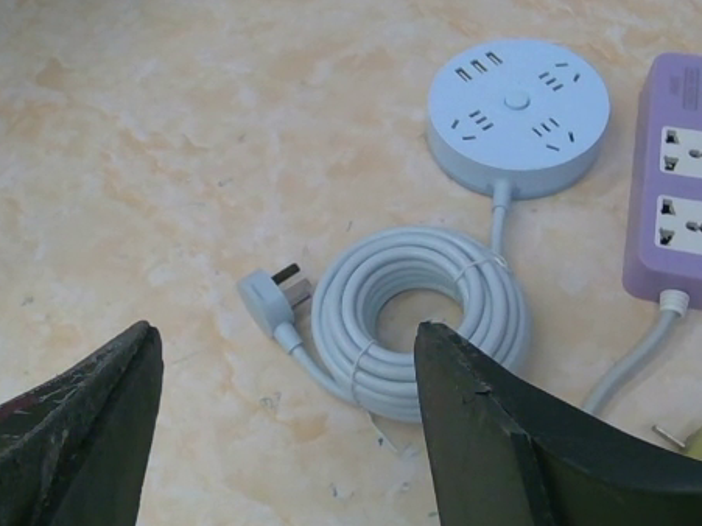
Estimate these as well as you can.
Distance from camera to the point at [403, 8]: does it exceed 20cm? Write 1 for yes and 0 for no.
1

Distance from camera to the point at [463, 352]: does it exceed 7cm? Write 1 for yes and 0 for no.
1

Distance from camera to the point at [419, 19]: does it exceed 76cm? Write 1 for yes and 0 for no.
0

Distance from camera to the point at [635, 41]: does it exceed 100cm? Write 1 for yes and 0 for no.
0

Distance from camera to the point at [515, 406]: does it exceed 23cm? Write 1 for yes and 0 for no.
0

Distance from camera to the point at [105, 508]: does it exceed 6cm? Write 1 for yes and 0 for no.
1

